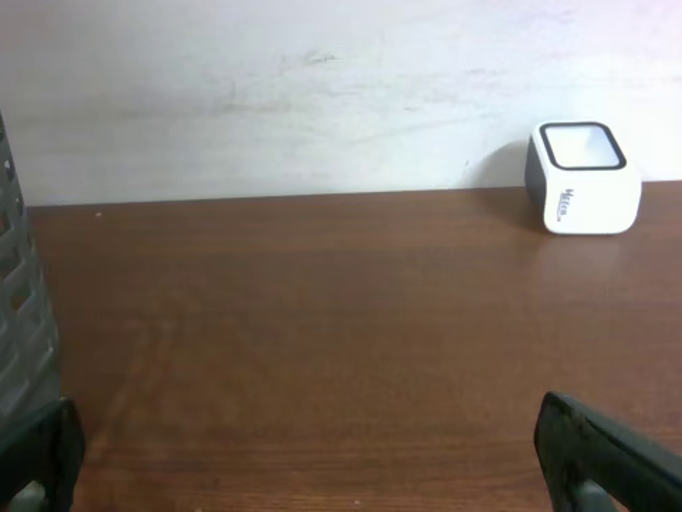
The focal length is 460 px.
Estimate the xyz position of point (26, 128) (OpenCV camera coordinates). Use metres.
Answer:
(-0.433, -0.175, 0.605)

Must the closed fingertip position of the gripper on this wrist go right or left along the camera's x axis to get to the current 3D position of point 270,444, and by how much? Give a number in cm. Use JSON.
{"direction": "left", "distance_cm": 3.8}

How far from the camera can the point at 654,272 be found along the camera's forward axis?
1.448 ft

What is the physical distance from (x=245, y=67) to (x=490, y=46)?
292 millimetres

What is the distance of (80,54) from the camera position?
557 mm

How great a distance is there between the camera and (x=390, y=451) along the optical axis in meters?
0.284

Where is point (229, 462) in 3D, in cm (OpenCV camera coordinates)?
(-6.9, 12.7, 27.9)

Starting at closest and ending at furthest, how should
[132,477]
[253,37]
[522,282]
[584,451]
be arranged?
1. [584,451]
2. [132,477]
3. [522,282]
4. [253,37]

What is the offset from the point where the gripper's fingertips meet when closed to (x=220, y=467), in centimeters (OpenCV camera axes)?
(-6.7, 9.5, 18.2)

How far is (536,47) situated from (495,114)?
83mm

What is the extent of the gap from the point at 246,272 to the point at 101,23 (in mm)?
363

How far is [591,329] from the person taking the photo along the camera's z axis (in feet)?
1.237

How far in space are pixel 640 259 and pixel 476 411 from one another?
0.270 metres

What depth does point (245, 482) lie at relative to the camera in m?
0.267

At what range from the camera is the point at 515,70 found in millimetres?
555

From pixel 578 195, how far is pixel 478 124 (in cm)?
16.3

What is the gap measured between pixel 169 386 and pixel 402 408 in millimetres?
170

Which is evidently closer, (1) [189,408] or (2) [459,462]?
(2) [459,462]

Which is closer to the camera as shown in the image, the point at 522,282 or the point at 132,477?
the point at 132,477

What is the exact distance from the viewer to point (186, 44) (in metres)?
0.549

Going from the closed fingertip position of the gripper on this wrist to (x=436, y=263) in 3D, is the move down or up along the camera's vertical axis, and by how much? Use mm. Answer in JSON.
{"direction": "up", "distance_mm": 26}

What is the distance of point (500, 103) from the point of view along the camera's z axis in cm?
57.4

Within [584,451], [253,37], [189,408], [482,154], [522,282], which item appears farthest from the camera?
[482,154]

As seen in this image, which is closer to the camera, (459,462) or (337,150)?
(459,462)

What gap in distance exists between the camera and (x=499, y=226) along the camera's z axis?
1.743 feet

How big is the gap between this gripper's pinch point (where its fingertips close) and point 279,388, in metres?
0.247

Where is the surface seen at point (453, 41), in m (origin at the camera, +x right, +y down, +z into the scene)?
(0.130, -0.248, 0.542)
